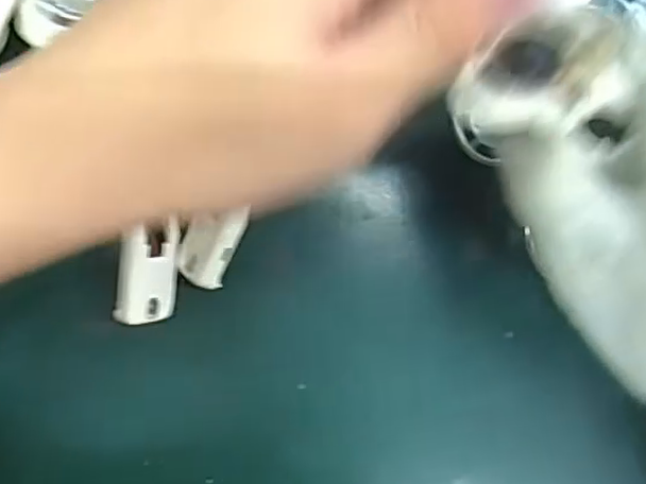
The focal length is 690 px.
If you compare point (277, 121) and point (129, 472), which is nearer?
point (277, 121)

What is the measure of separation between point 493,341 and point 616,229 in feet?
0.415

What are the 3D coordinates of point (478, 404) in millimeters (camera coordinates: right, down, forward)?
(69, 71, 318)

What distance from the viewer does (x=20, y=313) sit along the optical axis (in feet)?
0.984

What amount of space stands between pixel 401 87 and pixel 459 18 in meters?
0.019

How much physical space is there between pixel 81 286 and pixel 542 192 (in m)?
0.202

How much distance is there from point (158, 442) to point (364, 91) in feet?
0.767

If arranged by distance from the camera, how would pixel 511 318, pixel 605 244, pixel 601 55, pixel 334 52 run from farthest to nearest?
1. pixel 511 318
2. pixel 605 244
3. pixel 601 55
4. pixel 334 52

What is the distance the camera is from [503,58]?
0.590ft

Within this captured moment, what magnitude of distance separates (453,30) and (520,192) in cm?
7.9

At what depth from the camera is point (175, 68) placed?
0.482 ft

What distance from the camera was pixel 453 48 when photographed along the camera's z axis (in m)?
0.151

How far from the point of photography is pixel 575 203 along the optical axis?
205 mm

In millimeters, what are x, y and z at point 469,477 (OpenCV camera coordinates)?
(64, 102, 316)

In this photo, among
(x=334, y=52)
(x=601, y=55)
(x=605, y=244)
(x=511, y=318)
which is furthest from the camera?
(x=511, y=318)

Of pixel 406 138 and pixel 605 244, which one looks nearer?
pixel 605 244

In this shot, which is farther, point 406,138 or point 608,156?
point 406,138

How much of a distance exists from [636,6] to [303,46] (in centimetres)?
22.0

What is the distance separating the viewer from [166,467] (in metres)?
0.329

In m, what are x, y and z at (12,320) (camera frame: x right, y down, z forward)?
(-0.134, 0.033, 0.299)

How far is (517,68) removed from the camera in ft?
0.591

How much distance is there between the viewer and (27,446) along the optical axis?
1.012 feet

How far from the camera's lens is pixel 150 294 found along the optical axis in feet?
0.921
